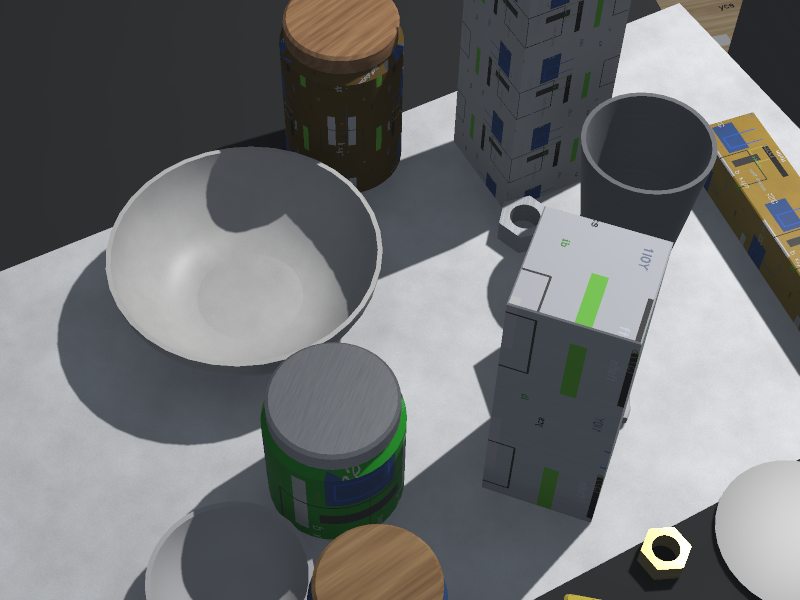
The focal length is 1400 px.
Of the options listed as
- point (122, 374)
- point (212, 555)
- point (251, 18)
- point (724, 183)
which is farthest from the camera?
point (251, 18)

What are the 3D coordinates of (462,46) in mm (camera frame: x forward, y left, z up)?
(911, -41, 165)

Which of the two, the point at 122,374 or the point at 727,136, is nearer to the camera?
the point at 122,374

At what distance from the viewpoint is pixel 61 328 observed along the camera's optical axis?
2.929 feet

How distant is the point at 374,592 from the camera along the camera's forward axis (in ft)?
2.25

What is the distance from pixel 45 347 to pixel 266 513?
198 millimetres

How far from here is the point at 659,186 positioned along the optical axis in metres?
0.92

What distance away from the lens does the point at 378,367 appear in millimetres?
764

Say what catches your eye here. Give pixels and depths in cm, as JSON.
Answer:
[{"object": "bowl", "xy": [243, 259], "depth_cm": 92.2}, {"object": "cup", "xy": [646, 160], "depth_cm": 90.9}]

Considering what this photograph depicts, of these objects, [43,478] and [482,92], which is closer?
[43,478]

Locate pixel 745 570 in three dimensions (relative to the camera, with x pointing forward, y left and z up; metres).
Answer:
(0.799, -0.198, -0.155)

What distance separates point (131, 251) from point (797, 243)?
425mm

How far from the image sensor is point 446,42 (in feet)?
3.44

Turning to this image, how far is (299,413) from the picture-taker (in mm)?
747

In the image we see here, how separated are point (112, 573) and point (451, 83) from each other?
1.436 feet

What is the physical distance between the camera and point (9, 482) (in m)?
0.83

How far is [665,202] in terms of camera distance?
833mm

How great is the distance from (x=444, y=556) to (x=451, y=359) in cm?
13.6
